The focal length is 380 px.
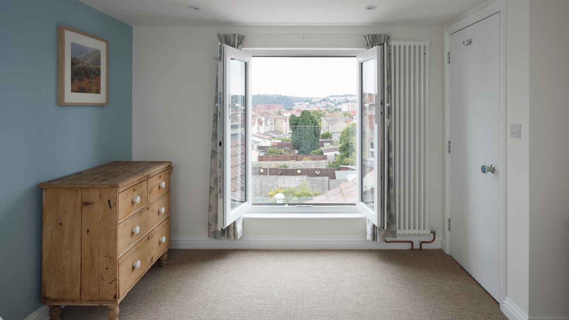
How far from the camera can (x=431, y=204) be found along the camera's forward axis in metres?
4.05

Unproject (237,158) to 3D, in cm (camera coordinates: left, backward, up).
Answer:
(48, -394, 2)

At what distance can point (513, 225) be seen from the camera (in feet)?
8.78

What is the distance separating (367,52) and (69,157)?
2807 mm

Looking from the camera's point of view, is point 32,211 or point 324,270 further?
point 324,270

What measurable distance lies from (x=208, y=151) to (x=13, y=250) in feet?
6.57

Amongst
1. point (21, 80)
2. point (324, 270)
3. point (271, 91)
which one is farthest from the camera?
point (271, 91)

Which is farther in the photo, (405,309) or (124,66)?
(124,66)

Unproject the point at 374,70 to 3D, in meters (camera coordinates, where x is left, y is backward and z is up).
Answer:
(-0.86, -3.64, 0.85)

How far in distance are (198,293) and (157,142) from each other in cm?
171

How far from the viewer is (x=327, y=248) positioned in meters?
4.12

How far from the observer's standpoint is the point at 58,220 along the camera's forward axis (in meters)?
2.52

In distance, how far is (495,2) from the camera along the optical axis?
2.91 metres

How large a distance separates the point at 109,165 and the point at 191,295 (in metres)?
1.36

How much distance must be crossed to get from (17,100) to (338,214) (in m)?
3.11

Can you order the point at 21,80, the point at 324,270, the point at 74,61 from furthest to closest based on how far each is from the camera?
1. the point at 324,270
2. the point at 74,61
3. the point at 21,80

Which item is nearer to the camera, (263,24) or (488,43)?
(488,43)

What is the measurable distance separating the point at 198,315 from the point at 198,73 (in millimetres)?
2397

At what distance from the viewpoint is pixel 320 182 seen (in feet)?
14.4

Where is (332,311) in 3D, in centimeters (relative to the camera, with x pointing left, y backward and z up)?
(-34, -276, -108)

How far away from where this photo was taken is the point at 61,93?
2791 mm

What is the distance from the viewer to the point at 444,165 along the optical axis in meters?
3.94

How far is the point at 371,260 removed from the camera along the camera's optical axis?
12.4 ft
